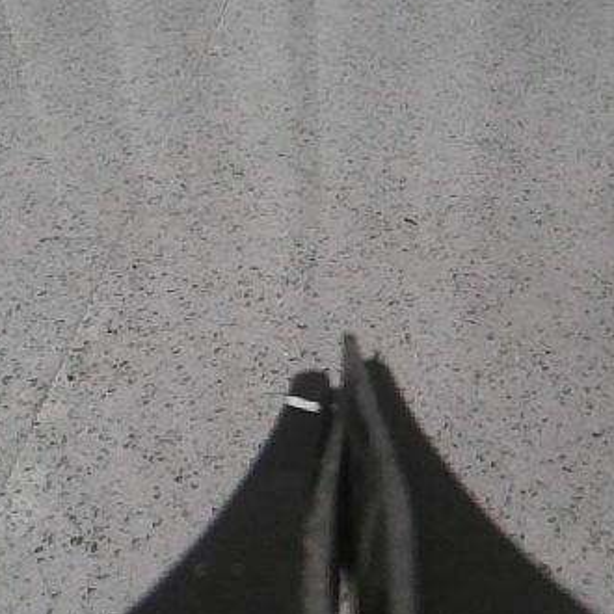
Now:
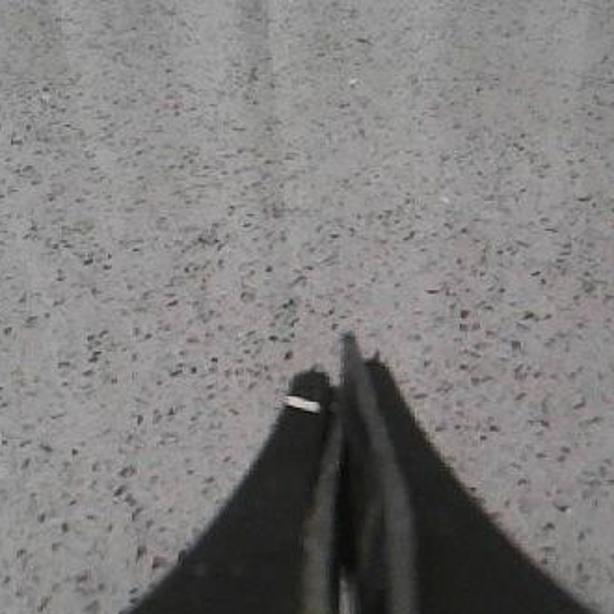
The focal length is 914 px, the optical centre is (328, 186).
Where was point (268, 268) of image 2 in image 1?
hidden
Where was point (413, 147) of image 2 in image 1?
[447, 359]
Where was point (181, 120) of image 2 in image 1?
[249, 311]
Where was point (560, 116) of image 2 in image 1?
[576, 329]
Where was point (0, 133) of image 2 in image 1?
[96, 318]
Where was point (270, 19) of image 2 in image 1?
[325, 187]
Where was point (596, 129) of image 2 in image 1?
[606, 347]
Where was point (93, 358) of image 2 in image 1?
hidden
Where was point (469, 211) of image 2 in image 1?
[492, 439]
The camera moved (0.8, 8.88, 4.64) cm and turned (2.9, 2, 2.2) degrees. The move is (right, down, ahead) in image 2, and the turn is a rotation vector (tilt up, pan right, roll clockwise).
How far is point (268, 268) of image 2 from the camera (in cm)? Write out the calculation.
Match in image 1: hidden, so can't triangulate
Depth by eye ≈ 23.3 cm
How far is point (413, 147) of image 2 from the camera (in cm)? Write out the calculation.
Match in image 1: (447, 359)
Lens distortion: small
Without the rotation = (447, 359) rotated by (-2.9, -2, -2.2) degrees = (423, 402)
Parallax in y = 402 - 147 = 255 px
Pixels from centre = 402 - 186 = 216 px
Depth = (focal length · move down - pixels from centre · move ahead) / parallax = (914 · 8.88 - 216 · 4.64) / 255 = (8116.32 - 1002.24) / 255 = 7114.08 / 255 = 27.9 cm
